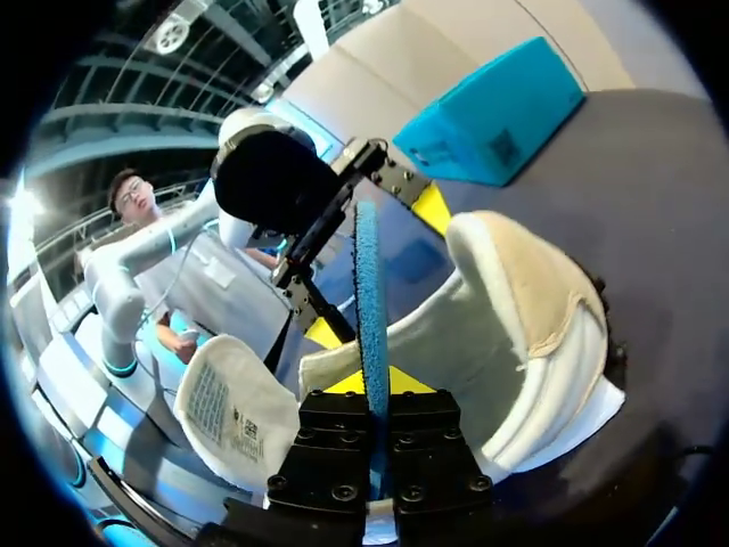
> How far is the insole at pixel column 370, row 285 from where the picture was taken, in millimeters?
70 mm.
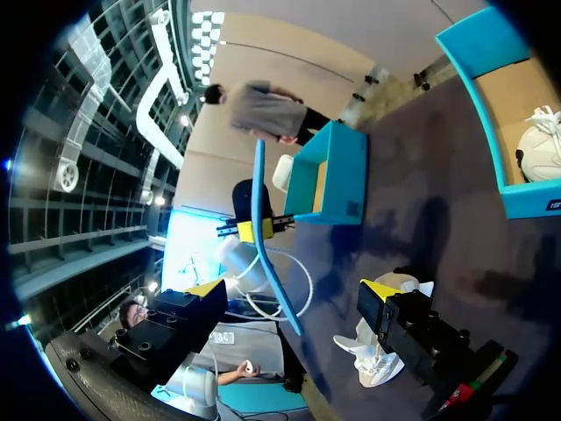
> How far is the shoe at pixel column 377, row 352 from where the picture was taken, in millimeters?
223 mm.
